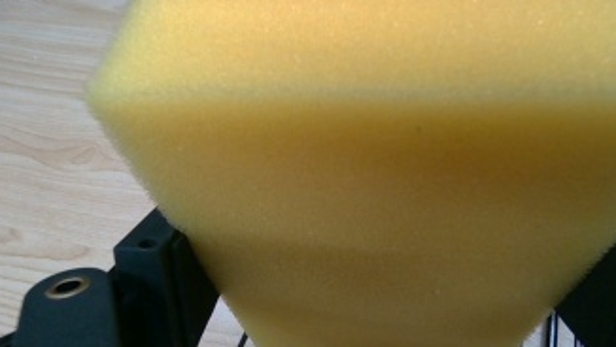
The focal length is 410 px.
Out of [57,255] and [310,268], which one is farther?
[57,255]

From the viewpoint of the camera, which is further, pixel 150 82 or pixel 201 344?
pixel 201 344

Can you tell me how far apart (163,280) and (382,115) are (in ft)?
0.153

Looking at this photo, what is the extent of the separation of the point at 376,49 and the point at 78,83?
0.338m

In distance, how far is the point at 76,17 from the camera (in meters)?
0.389

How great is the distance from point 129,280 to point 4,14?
464mm

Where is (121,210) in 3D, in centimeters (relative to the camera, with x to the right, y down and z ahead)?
(-10.2, 2.1, 23.6)

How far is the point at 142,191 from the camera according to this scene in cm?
24.2

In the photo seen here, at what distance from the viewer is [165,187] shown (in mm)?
53

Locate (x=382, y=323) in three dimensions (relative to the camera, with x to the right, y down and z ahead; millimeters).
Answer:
(15, 30, 80)

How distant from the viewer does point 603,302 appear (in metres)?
0.067

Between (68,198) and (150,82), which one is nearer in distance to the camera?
(150,82)

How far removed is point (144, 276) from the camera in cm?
6.7

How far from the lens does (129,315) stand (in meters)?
0.069

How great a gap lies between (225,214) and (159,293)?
0.89 inches

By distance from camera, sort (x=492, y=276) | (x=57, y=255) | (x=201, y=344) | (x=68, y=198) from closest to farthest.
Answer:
(x=492, y=276) < (x=201, y=344) < (x=57, y=255) < (x=68, y=198)

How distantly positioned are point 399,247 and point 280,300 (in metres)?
0.030

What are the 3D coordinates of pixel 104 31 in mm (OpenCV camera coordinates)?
(-171, -121, 366)

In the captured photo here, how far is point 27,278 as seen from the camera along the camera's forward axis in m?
0.219

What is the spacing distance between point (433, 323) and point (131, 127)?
64mm

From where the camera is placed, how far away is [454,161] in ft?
0.138

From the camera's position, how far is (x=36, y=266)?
0.222 meters

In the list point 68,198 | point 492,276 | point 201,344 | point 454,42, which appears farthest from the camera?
point 68,198
